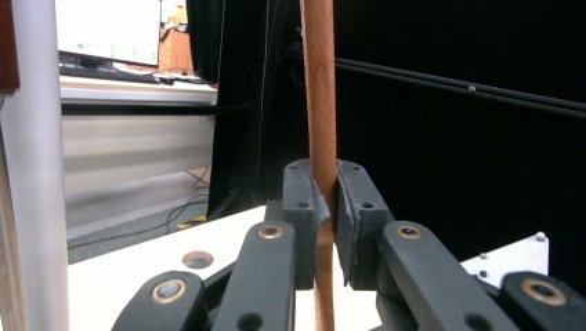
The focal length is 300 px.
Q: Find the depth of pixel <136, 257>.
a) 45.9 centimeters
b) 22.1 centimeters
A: a)
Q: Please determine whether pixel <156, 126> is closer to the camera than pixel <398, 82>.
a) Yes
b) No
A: b)
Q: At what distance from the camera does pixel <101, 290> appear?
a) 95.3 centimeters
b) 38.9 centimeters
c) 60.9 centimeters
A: b)
